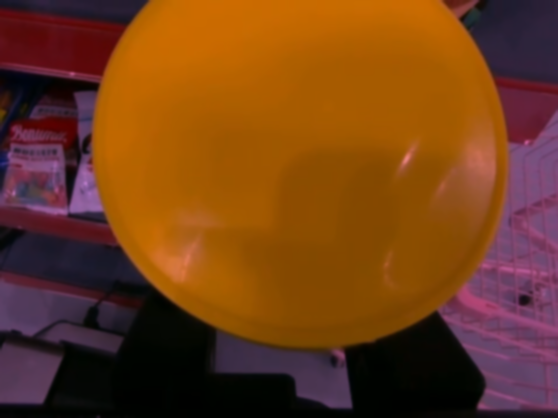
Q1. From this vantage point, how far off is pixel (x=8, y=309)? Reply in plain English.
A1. 99.1 cm from the camera.

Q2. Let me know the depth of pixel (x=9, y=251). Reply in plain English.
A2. Its depth is about 99.8 cm.

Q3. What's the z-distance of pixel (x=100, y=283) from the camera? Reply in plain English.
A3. Close to 99.3 cm.

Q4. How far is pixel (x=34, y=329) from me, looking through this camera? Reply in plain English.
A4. Somewhere near 98.5 cm.

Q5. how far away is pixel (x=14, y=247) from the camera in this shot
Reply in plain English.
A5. Somewhere near 100.2 cm.

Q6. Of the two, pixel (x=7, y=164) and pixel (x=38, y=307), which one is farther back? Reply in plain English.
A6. Pixel (x=38, y=307) is more distant.

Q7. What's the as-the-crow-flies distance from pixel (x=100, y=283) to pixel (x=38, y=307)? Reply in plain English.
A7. Around 19.8 cm, point to point.

